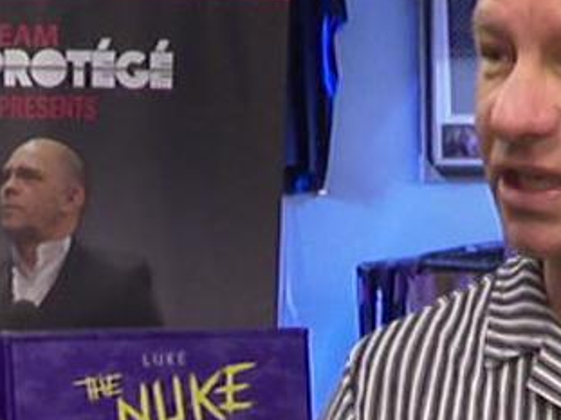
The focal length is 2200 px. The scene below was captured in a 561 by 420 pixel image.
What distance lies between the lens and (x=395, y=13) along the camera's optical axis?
919 cm

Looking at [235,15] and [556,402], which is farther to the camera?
[235,15]

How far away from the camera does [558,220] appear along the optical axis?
1.53 meters

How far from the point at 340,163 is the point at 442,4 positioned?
2.61 feet

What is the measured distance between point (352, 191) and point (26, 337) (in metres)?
6.27

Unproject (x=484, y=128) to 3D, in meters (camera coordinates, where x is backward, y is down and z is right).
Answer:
(-1.54, -0.06, 0.14)

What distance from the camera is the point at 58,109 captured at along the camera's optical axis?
3306mm

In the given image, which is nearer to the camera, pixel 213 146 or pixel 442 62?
pixel 213 146

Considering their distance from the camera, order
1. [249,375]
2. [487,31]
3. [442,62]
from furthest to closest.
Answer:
1. [442,62]
2. [249,375]
3. [487,31]

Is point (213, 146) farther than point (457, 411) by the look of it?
Yes

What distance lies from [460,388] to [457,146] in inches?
298

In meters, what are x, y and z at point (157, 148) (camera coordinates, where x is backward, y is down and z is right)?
(-3.35, -0.09, -0.19)

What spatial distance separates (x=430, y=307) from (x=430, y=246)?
7.51 meters

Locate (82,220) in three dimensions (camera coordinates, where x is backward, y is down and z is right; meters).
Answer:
(-3.30, 0.02, -0.30)

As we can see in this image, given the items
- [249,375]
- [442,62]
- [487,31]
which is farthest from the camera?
[442,62]

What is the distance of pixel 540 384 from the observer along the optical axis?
1.65m

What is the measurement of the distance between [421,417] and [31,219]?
5.43ft

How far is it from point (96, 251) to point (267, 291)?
0.27 metres

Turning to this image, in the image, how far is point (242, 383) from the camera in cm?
300

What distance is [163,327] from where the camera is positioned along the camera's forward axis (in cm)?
330

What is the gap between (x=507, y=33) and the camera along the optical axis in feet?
5.04

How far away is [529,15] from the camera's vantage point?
59.8 inches

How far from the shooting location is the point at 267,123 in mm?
3401
